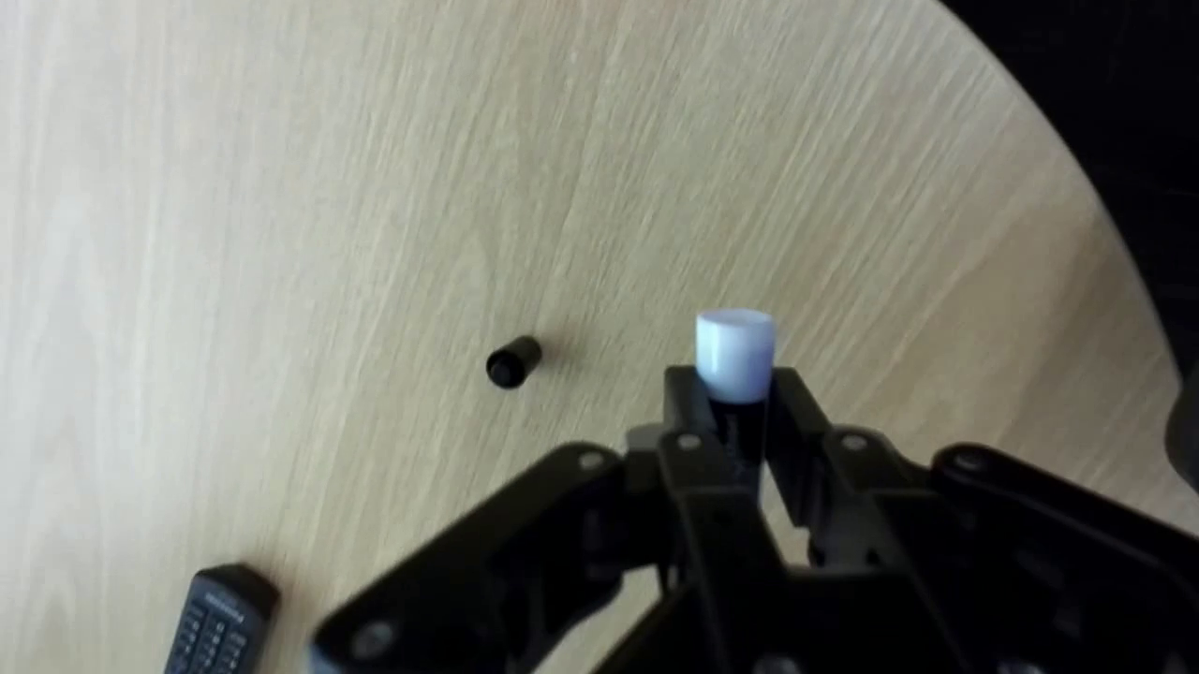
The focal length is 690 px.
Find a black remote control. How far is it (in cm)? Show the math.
Pixel: (230, 602)
Edge pixels: (182, 612), (264, 637)
Size in pixels = sqrt((264 - 182)^2 + (637 - 612)^2) = 86 px
Physical size ≈ 5.2 cm
Distance from the camera = focal length * physical size / size in pixels = 690 * 5.2 / 86 = 41.7 cm
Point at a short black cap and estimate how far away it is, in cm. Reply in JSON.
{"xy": [513, 358], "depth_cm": 29.0}
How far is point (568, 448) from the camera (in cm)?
12.3
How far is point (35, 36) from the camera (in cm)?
33.6
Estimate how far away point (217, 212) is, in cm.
33.4
